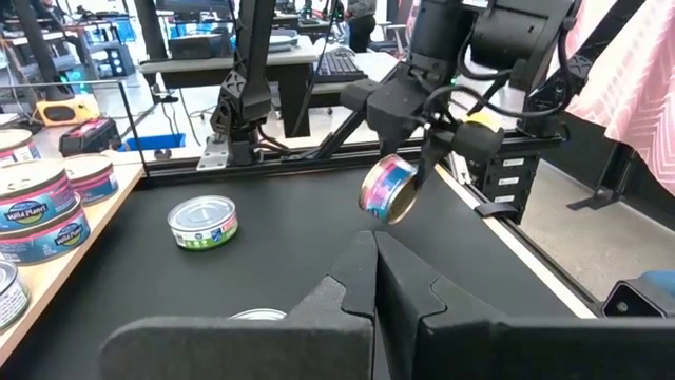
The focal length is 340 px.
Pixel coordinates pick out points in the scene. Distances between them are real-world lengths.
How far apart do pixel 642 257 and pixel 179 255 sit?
199.1cm

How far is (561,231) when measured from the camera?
69.53 inches

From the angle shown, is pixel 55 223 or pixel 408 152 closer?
pixel 55 223

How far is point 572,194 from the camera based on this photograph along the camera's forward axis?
2090 mm

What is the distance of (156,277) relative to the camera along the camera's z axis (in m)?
0.395

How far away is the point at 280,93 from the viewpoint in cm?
95.2

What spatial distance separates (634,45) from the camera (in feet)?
5.844

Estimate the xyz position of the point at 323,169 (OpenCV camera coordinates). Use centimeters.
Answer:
(-3.1, -4.4, 63.3)

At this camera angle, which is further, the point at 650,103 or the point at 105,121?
the point at 105,121

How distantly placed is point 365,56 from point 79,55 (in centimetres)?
449.3

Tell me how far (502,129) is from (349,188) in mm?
267

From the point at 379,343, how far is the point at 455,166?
37.4 centimetres

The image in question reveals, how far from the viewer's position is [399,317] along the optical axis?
0.073 m

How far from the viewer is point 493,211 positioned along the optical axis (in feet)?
1.598

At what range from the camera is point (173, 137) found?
8.628ft

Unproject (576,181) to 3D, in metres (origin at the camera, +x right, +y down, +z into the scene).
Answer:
(1.567, -0.082, 2.247)

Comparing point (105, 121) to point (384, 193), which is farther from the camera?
point (105, 121)

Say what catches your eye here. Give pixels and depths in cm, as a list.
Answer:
- tin (385, 189): 41.7 cm
